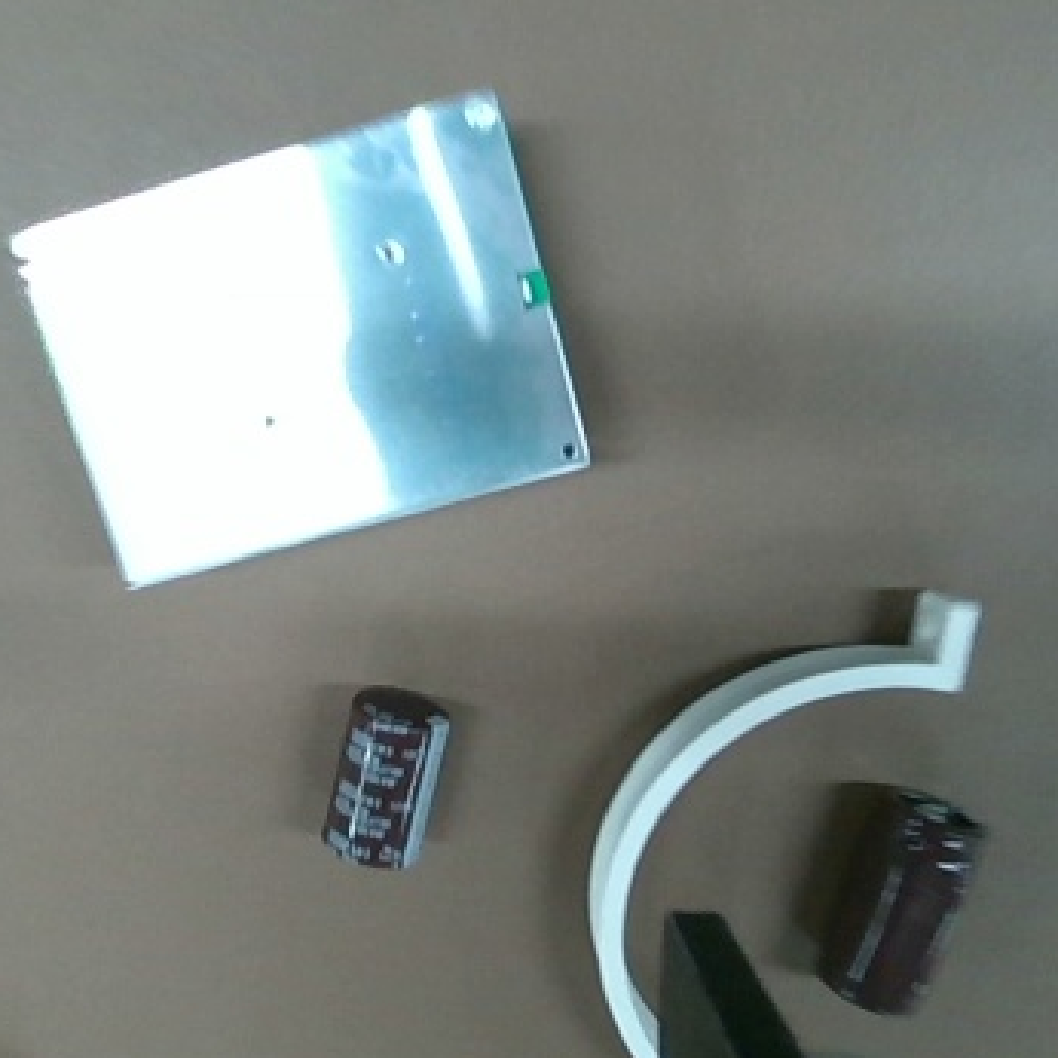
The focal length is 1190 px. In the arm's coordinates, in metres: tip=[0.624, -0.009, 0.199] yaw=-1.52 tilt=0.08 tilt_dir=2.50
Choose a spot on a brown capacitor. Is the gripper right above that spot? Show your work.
Brown capacitor: pixel (909, 879)
Where the gripper would land: (387, 631)
Error right in the picture ≈ 0.152 m
Error up in the picture ≈ -0.069 m
Picture right, in the arm's axes = (cos(yaw), sin(yaw)) = (cos(-1.52), sin(-1.52)) = (0.051, -0.999)
Picture up, in the arm's axes = (-sin(yaw), cos(yaw)) = (0.999, 0.051)
Move = error right × picture right + error up × picture up = 0.152 × (0.051, -0.999) + (-0.069) × (0.999, 0.051) = (-0.061, -0.155) m
Target = tip + move = (0.624, -0.009) + (-0.061, -0.155) = (0.563, -0.164) m
Length of the move = √((-0.061)² + (-0.155)²) = 0.167 m
Lined up (within 0.02 m)? 0.167 ≥ 0.02, so no
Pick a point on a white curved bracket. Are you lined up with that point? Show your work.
White curved bracket: pixel (753, 698)
Where the gripper would land: (387, 631)
Error right in the picture ≈ 0.105 m
Error up in the picture ≈ -0.015 m
Picture right, in the arm's axes = (cos(yaw), sin(yaw)) = (cos(-1.52), sin(-1.52)) = (0.051, -0.999)
Picture up, in the arm's axes = (-sin(yaw), cos(yaw)) = (0.999, 0.051)
Move = error right × picture right + error up × picture up = 0.105 × (0.051, -0.999) + (-0.015) × (0.999, 0.051) = (-0.010, -0.106) m
Target = tip + move = (0.624, -0.009) + (-0.010, -0.106) = (0.614, -0.115) m
Length of the move = √((-0.010)² + (-0.106)²) = 0.106 m
Lined up (within 0.02 m)? 0.106 ≥ 0.02, so no
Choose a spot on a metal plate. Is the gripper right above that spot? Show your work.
Metal plate: pixel (304, 337)
Where the gripper would land: (387, 631)
Error right in the picture ≈ -0.019 m
Error up in the picture ≈ 0.088 m
Picture right, in the arm's axes = (cos(yaw), sin(yaw)) = (cos(-1.52), sin(-1.52)) = (0.051, -0.999)
Picture up, in the arm's axes = (-sin(yaw), cos(yaw)) = (0.999, 0.051)
Move = error right × picture right + error up × picture up = -0.019 × (0.051, -0.999) + 0.088 × (0.999, 0.051) = (0.087, 0.023) m
Target = tip + move = (0.624, -0.009) + (0.087, 0.023) = (0.711, 0.014) m
Length of the move = √(0.087² + 0.023²) = 0.090 m
Lined up (within 0.02 m)? 0.090 ≥ 0.02, so no
